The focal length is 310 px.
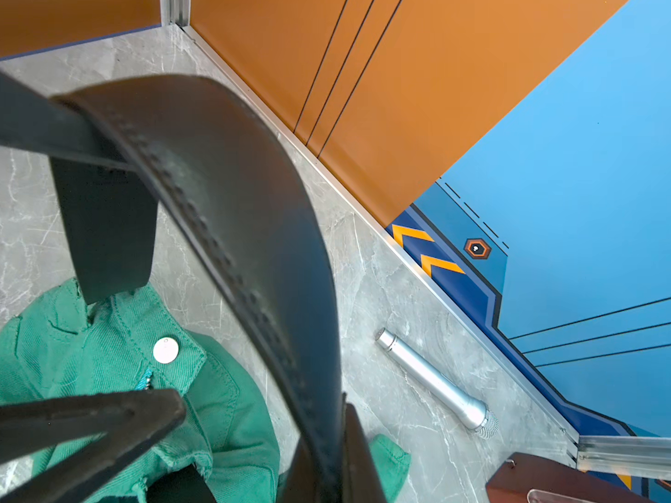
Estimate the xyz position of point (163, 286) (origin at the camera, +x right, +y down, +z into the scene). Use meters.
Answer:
(-0.235, 0.044, 0.422)

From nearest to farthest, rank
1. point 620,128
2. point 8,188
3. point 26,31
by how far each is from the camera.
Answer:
point 620,128
point 8,188
point 26,31

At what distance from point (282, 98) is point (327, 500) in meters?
0.666

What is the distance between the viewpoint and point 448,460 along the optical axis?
0.494 m

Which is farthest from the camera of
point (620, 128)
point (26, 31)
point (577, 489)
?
point (26, 31)

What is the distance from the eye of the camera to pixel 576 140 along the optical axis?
1.278 ft

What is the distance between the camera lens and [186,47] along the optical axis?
0.606 metres

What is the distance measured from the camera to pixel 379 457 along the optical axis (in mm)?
413

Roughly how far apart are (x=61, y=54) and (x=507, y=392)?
0.953m

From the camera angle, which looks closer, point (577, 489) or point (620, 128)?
point (620, 128)

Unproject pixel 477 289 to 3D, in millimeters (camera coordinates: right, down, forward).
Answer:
(278, 69, 611)

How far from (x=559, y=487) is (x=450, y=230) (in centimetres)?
38.1

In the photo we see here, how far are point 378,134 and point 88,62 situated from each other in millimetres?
500

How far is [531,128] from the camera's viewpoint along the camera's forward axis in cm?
40.9

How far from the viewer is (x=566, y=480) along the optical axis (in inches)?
17.67

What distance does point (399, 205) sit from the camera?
0.607m

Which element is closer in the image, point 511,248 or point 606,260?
point 606,260

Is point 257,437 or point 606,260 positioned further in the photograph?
point 606,260

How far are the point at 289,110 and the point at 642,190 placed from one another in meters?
0.571

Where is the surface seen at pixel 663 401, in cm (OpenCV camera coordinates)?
(53.7, 22.8, 51.7)

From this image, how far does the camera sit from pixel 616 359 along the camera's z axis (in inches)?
20.67

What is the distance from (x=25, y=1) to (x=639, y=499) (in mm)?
1056

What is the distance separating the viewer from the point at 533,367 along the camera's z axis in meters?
0.638
